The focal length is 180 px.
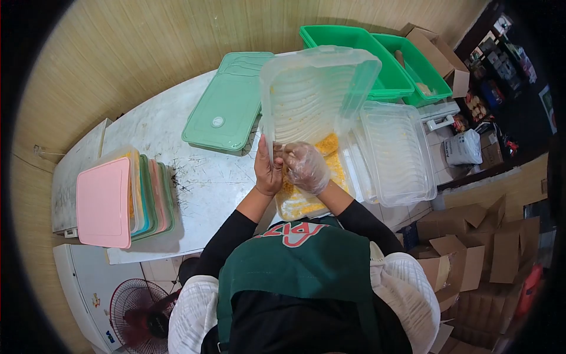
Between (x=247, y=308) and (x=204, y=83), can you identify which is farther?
(x=204, y=83)

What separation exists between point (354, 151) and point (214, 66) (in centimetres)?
75.7

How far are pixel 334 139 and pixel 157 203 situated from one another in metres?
0.516

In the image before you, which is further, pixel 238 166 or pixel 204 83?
pixel 204 83

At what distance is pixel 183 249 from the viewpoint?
451mm

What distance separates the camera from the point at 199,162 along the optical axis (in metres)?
0.510

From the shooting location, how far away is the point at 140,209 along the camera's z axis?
303mm

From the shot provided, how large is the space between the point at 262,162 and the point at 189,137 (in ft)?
1.005

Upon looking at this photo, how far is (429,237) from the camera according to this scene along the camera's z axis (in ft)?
3.590

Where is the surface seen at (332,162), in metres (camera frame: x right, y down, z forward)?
(0.138, -0.049, 0.525)

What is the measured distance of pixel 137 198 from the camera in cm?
29.7

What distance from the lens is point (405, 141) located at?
47.1 centimetres

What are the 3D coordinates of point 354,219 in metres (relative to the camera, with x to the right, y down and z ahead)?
(0.154, 0.093, 0.384)

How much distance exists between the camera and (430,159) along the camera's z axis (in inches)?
16.91

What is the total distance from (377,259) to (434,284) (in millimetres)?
890

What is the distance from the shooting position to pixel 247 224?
405 millimetres

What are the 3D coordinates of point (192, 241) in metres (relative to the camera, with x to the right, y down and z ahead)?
(-0.277, 0.186, 0.460)

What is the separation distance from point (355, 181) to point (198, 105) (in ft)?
1.843

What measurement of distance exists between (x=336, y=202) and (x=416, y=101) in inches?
22.20

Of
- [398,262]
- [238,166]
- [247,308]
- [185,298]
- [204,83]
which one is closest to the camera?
[247,308]

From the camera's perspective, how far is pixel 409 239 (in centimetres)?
130.2

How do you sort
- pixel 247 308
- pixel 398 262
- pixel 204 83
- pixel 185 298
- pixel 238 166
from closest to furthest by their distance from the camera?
pixel 247 308 → pixel 185 298 → pixel 398 262 → pixel 238 166 → pixel 204 83
